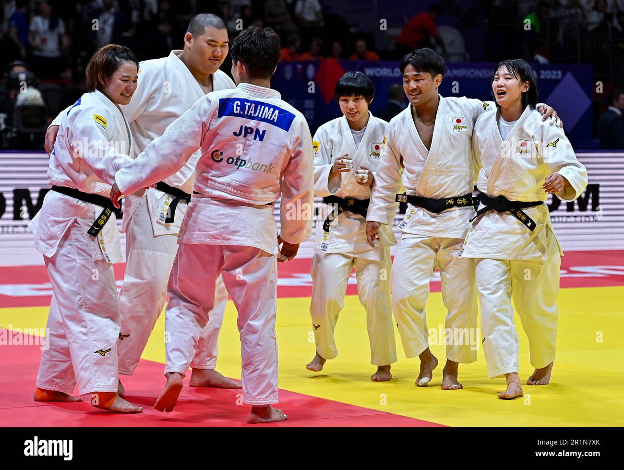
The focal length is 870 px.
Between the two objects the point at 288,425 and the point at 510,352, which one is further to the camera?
the point at 510,352

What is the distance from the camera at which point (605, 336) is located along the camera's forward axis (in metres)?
6.48

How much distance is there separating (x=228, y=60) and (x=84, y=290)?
7.87 meters

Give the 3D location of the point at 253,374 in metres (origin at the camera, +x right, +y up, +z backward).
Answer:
(-0.27, -0.64, -3.97)

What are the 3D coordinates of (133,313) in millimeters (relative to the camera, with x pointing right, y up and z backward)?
(-920, -405, -4469)

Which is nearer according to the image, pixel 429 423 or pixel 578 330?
pixel 429 423

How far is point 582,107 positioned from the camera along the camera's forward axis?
1238 cm

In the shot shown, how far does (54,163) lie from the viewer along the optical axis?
4273 mm

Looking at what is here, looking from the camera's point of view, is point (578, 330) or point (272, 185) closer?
point (272, 185)

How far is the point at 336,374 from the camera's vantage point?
5281 mm

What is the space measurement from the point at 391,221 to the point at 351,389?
1.09m

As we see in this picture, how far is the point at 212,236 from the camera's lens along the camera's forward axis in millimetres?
3980

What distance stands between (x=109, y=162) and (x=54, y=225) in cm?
49

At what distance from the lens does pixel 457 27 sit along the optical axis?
13422 millimetres

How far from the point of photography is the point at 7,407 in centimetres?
425

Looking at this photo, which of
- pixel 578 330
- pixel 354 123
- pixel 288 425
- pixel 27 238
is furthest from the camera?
pixel 27 238

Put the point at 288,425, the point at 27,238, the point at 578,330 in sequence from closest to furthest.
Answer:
the point at 288,425, the point at 578,330, the point at 27,238

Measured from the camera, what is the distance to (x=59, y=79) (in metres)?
12.3

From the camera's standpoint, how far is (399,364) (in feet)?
18.5

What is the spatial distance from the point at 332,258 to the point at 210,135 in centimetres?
160

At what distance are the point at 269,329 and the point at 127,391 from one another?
3.59ft

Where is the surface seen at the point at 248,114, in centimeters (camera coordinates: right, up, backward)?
(-29, 55, -397)

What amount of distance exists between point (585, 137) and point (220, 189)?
964 cm
